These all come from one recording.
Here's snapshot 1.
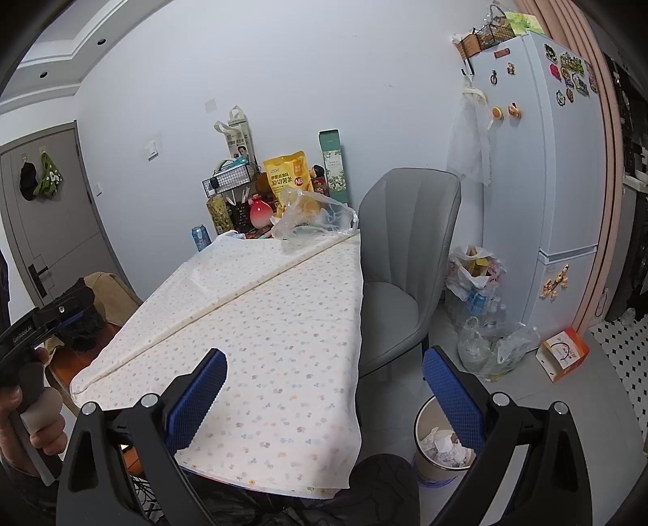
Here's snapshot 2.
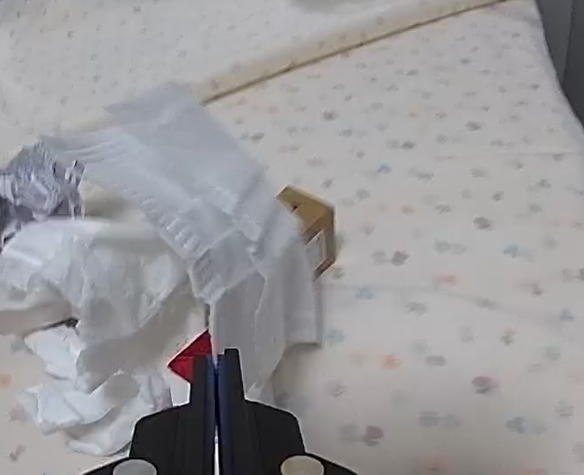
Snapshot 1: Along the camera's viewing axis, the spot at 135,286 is 169.3cm out.
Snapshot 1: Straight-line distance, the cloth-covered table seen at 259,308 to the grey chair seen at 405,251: 61.0cm.
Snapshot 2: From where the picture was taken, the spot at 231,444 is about 8.7cm away.
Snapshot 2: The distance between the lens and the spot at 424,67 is 37.0cm.
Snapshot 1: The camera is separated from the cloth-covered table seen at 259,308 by 52.7cm.
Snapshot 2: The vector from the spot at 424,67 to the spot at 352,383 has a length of 25.5cm.
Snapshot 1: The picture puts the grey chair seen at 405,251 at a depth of 90.6cm.
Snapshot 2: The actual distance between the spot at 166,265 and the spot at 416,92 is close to 23.8cm.
